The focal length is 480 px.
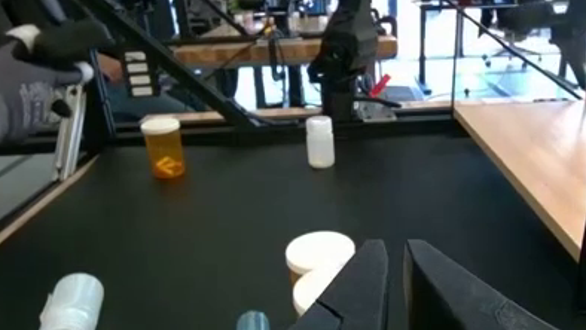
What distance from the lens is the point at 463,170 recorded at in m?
0.597

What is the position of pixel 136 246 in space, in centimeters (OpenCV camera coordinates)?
(-15.2, 8.1, 49.8)

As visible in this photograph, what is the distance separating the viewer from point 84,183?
2.171 feet

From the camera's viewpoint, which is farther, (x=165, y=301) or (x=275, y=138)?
(x=275, y=138)

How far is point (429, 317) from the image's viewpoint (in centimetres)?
7.9

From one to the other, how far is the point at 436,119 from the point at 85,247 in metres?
0.504

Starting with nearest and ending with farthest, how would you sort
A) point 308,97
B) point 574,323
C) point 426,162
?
point 574,323, point 426,162, point 308,97

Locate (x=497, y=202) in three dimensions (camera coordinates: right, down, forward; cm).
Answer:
(22.6, 4.1, 50.7)

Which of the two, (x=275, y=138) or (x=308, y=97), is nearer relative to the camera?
(x=275, y=138)

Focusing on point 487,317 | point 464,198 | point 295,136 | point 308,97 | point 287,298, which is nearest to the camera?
point 487,317

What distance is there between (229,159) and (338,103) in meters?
0.177

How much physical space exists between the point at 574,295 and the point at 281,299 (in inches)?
8.91

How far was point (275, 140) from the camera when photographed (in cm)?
75.3

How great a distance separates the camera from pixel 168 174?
2.113 feet

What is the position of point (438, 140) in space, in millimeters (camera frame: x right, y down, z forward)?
(218, -37, 705)

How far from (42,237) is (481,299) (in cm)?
54.8

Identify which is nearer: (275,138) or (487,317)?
(487,317)

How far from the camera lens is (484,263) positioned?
401 mm

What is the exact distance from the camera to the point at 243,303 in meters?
0.393

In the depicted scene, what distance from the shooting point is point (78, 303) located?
0.367 metres

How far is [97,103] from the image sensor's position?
0.743 m

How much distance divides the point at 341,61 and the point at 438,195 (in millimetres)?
249
